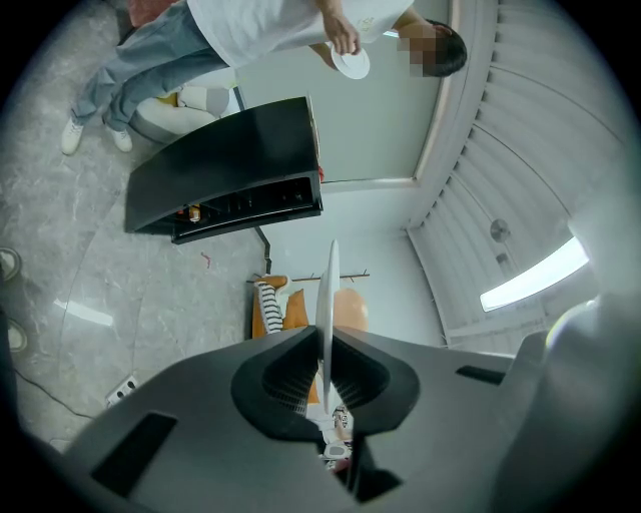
Check the photo: how much farther is the spot at pixel (408,176) than the food near (351,309)? (Unit: meters) Number only. 1.76
Quick one: depth of the spot at pixel (370,342)? (Unit: meters) Number only. 0.07
Tell me the distance between the camera and the spot at pixel (382,209). (Unit: meters) Number only. 2.15
What depth does the camera see the spot at pixel (253,197) at? (Unit: meters) Number only. 0.75
Is it the spot at pixel (247,181) or the spot at pixel (376,210) that's closer to the camera? spot at pixel (247,181)
Could you tell me how far apart the spot at pixel (382,209) and the food near (351,309) really are? (Unit: meters) Number only. 2.34
